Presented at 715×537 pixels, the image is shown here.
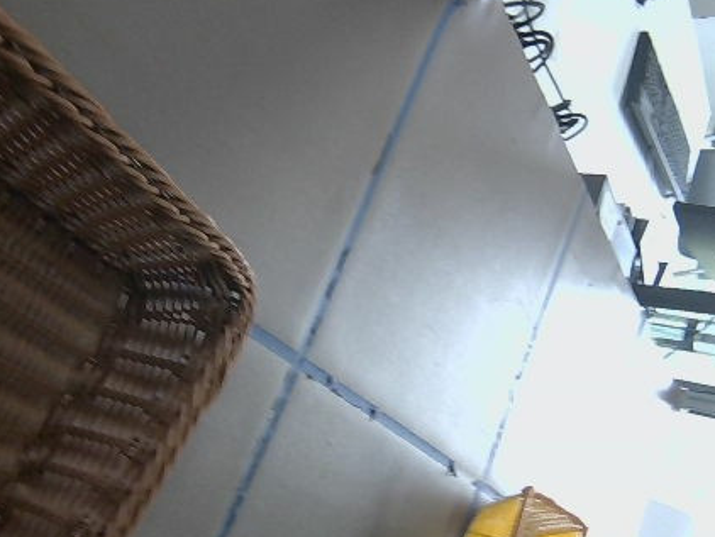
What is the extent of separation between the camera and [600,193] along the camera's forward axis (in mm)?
1143

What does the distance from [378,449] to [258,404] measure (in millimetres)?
177

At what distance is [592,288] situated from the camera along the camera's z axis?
1091mm

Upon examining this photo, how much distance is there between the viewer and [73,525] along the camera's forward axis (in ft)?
1.234

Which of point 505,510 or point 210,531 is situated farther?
point 505,510

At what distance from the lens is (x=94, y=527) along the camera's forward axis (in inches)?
14.80

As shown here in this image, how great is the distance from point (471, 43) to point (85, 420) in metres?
0.491

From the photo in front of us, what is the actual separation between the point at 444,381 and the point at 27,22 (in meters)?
0.512

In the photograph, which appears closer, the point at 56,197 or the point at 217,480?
the point at 56,197

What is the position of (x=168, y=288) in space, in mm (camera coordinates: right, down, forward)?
(-102, 11, 430)

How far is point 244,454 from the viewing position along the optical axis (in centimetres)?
54.2

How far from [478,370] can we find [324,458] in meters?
0.266

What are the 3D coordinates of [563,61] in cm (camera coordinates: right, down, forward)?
(27.9, -27.9, 108.2)

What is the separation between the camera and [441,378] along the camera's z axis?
764mm

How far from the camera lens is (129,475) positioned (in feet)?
1.275

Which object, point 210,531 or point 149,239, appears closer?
point 149,239

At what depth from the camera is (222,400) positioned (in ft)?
1.701

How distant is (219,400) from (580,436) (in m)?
0.771

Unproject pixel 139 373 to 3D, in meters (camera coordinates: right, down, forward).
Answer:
(-0.115, 0.056, 0.416)

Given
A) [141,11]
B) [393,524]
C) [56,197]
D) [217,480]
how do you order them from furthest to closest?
1. [393,524]
2. [217,480]
3. [141,11]
4. [56,197]

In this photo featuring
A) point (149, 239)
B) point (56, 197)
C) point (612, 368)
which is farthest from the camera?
point (612, 368)

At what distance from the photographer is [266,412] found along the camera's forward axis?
557 millimetres

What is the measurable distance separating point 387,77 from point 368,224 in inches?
4.52
